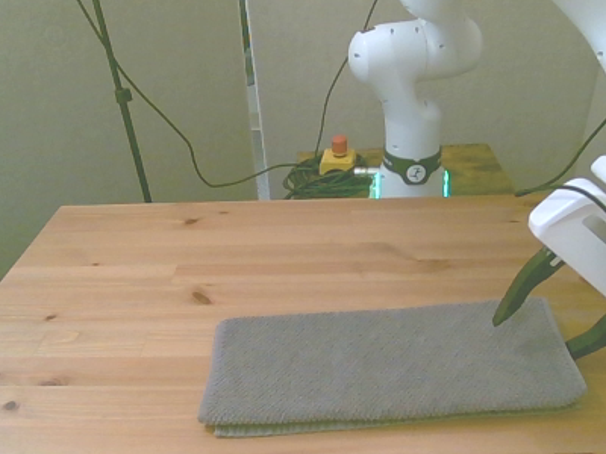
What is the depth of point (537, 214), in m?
0.580
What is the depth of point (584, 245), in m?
0.574
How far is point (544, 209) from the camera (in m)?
0.574
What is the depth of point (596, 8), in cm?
67.8
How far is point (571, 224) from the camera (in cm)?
56.7
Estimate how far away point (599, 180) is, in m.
0.571
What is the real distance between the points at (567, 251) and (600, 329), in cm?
10.4
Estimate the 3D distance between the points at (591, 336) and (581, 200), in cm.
16.1
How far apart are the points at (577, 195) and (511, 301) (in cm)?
13.0
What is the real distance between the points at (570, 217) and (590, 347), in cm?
15.7
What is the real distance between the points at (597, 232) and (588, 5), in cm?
28.8
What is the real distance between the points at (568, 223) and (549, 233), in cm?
2.0
